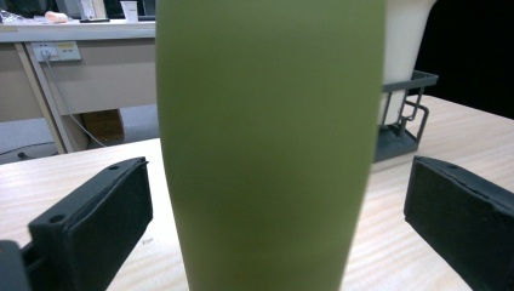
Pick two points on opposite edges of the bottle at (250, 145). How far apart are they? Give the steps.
Actual size ≈ 6.2 cm
Edge pixels: (161, 145), (373, 145)
Size in pixels = 373 − 161 = 212 px
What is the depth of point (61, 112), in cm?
131.5
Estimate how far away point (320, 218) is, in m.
0.078
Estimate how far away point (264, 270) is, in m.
0.086
